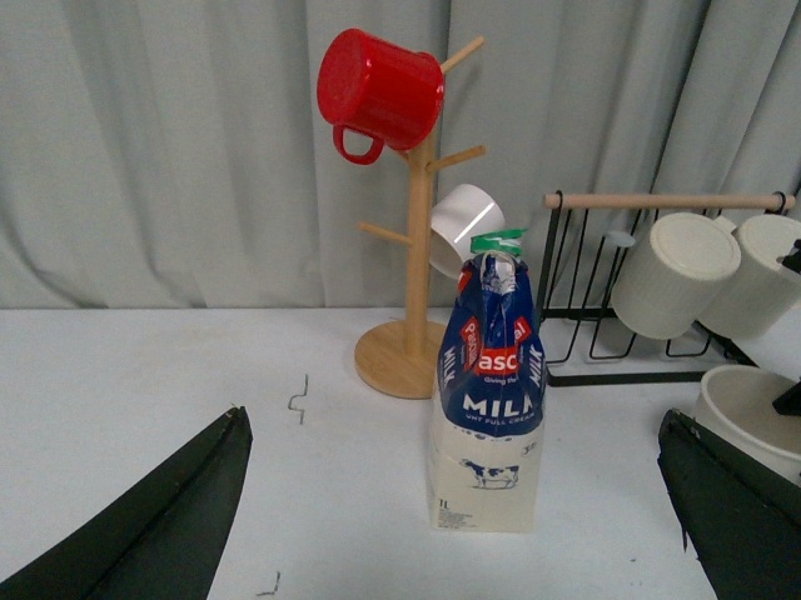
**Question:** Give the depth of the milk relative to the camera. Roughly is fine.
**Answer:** About 28 cm from the camera.

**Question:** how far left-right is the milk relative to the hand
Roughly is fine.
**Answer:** It comes to 4 cm right.

